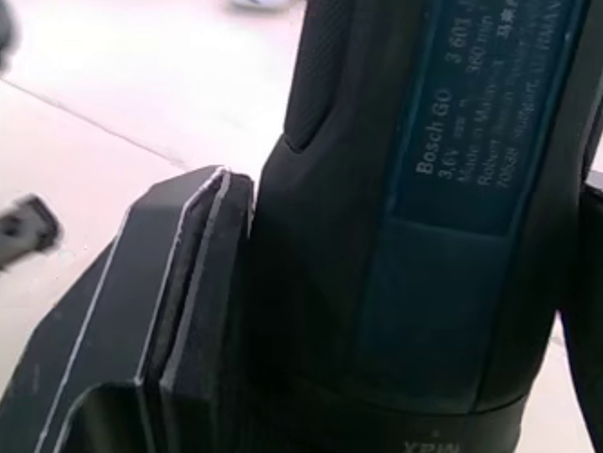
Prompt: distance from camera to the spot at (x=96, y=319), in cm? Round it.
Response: 6 cm

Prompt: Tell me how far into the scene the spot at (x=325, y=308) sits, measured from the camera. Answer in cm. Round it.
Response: 8 cm

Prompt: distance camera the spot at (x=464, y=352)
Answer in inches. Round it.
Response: 3 in

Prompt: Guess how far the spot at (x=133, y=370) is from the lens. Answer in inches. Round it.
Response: 2 in

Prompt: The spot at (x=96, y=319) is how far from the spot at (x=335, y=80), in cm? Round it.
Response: 3 cm

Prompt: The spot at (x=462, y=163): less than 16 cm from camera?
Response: Yes

